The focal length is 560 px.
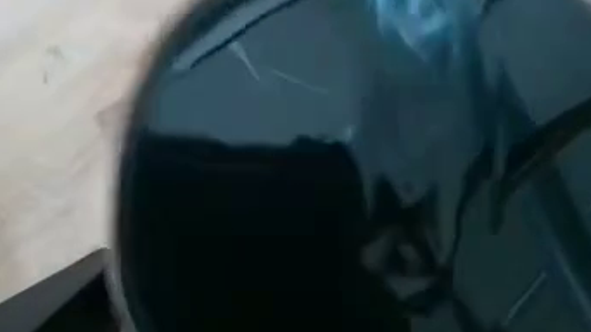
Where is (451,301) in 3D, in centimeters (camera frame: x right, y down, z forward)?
(1.9, 1.7, 7.1)

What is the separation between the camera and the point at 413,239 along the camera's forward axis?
73mm

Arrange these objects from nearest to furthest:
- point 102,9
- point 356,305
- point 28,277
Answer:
point 356,305 < point 28,277 < point 102,9

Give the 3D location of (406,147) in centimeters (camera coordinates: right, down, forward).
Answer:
(1.4, -0.2, 7.5)

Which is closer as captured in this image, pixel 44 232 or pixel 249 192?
pixel 249 192

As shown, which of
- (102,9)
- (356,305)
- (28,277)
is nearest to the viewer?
(356,305)

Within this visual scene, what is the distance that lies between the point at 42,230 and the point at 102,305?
0.072 metres

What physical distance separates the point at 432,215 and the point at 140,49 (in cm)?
12.6

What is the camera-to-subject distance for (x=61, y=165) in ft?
0.514

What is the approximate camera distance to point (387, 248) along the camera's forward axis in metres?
0.072

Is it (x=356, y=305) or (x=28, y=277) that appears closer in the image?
(x=356, y=305)

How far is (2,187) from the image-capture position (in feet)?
0.497

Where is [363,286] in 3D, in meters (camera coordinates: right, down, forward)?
(0.008, 0.015, 0.071)

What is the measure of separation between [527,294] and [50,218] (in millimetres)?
126

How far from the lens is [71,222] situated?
0.502 feet

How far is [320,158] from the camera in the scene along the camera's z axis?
7.4 centimetres

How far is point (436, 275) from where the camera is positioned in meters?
0.072

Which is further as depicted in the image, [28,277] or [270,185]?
[28,277]

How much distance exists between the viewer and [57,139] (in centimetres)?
15.9

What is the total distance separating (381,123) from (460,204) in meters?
0.014

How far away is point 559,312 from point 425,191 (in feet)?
0.071

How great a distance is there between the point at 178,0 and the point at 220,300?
133mm

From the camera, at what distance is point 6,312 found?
0.072 metres
